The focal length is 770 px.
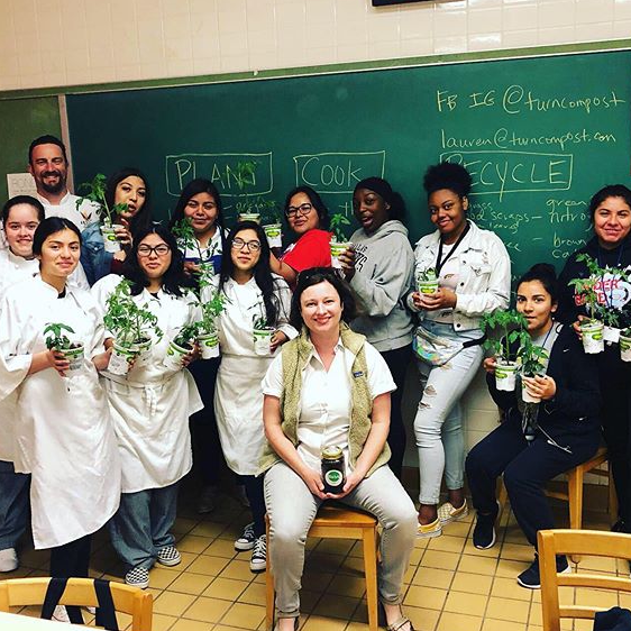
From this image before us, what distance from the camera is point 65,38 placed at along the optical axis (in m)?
4.42

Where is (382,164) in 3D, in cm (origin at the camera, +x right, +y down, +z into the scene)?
(34, -77, 396)

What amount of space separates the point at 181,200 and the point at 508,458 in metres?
1.92

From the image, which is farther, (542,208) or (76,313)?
(542,208)

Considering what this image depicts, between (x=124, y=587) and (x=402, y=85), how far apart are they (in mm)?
2882

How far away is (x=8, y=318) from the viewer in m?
2.85

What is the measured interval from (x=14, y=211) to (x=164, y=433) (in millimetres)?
1148

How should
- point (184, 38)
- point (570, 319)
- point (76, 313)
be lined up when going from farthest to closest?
point (184, 38)
point (570, 319)
point (76, 313)

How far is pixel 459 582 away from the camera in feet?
10.7

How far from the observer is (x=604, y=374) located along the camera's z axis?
11.3ft

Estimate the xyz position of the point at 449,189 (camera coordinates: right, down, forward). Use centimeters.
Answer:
(62, -58, 358)

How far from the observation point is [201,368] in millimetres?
3825

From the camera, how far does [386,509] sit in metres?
2.84

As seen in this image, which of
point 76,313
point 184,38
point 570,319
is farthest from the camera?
point 184,38

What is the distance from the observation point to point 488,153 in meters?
3.78

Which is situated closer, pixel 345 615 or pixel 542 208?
pixel 345 615

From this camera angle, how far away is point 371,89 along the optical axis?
392 cm

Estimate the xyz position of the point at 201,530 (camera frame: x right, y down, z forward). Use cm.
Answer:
(-57, 107, 385)

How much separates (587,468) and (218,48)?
9.22ft

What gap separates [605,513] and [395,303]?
4.87 feet

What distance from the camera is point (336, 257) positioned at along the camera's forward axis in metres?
3.33

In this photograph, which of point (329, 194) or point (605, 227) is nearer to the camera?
point (605, 227)

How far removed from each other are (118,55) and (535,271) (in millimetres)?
2590
